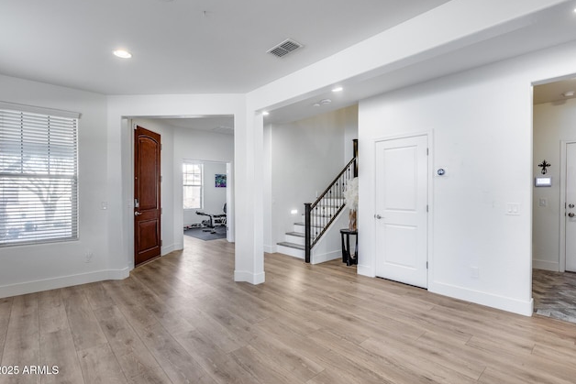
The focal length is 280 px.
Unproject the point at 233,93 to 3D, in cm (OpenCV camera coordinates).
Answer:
(-82, -148, 430)

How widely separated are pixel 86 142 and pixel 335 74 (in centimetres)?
367

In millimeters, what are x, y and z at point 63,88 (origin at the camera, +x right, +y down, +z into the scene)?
(-3138, -1450, 3974)

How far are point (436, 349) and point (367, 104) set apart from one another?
3.41 m

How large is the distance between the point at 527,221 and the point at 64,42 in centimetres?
505

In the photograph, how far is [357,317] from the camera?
119 inches

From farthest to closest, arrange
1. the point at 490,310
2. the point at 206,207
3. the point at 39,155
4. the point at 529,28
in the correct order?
the point at 206,207, the point at 39,155, the point at 490,310, the point at 529,28

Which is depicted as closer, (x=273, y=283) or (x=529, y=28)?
(x=529, y=28)

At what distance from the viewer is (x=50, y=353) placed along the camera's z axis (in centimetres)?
237

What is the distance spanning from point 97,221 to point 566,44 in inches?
239

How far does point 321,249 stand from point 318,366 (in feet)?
10.9

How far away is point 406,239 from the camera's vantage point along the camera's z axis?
4.06 meters

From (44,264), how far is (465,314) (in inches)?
208

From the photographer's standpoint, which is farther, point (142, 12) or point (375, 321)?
point (375, 321)

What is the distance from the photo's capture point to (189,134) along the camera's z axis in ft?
22.1

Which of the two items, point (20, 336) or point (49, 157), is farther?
point (49, 157)

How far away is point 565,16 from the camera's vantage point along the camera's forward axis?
93.0 inches

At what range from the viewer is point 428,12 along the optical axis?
2263 millimetres

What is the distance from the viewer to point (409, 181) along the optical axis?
4.05 meters

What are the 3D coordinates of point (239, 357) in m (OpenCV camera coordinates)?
(-0.39, 1.33, 2.29)

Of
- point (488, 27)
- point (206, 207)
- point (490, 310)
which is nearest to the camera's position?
point (488, 27)

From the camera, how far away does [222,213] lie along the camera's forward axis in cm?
1161

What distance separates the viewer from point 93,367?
217 centimetres
